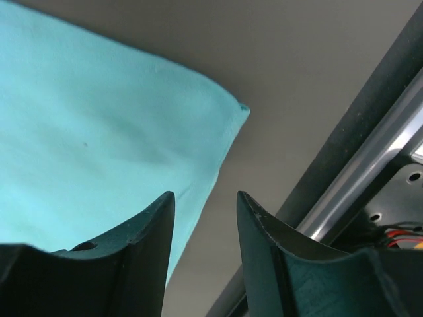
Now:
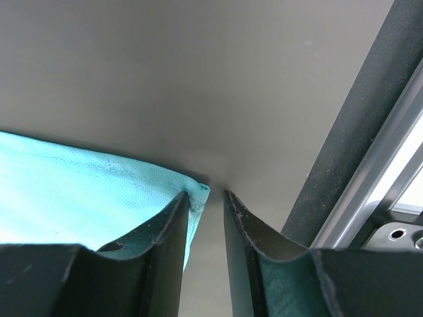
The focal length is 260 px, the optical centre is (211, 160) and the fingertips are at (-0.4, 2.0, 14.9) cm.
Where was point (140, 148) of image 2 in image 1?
[190, 54]
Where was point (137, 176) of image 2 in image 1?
[178, 88]
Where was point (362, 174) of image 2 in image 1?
[390, 120]
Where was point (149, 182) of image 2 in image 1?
[189, 97]
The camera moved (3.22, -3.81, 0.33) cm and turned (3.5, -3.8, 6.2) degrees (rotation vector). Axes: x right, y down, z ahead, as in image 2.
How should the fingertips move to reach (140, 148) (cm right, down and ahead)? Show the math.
In image 1: (190, 54)
Lens distortion: small
Corrected for the turn = (190, 54) rotated by (-3.5, 3.8, -6.2) degrees = (197, 74)
Disparity in y = 74 - 148 = -74 px
Pixels from centre = 74 - 160 = -86 px
Depth = (focal length * move down - pixels from centre * move ahead) / disparity = (260 * (-3.81) - (-86) * 0.33) / (-74) = (-990.6 - (-28.38)) / (-74) = -962.22 / (-74) = 13.0 cm
Right of the camera = (x - centre x) * depth / focal length = (140 - 211) * 13.0 / 260 = -3.5 cm
Down from the camera = (y - centre y) * depth / focal length = (148 - 160) * 13.0 / 260 = -0.6 cm
From the fingertips = (right, down, depth) - fingertips = (-3.5, -0.6, 13.0) - (-0.4, 2.0, 14.9) = (-3.1, -2.6, -1.9) cm
Between the fingers? no
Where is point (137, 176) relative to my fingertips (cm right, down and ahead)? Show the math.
In image 1: (178, 88)
Lens distortion: small
Corrected for the turn = (178, 88) rotated by (-3.5, 3.8, -6.2) degrees = (189, 108)
Disparity in y = 108 - 176 = -68 px
Pixels from centre = 108 - 160 = -52 px
Depth = (focal length * move down - pixels from centre * move ahead) / disparity = (260 * (-3.81) - (-52) * 0.33) / (-68) = (-990.6 - (-17.16)) / (-68) = -973.44 / (-68) = 14.3 cm
Right of the camera = (x - centre x) * depth / focal length = (137 - 211) * 14.3 / 260 = -4.1 cm
Down from the camera = (y - centre y) * depth / focal length = (176 - 160) * 14.3 / 260 = 0.9 cm
From the fingertips = (right, down, depth) - fingertips = (-4.1, 0.9, 14.3) - (-0.4, 2.0, 14.9) = (-3.7, -1.1, -0.6) cm
Between the fingers? maybe
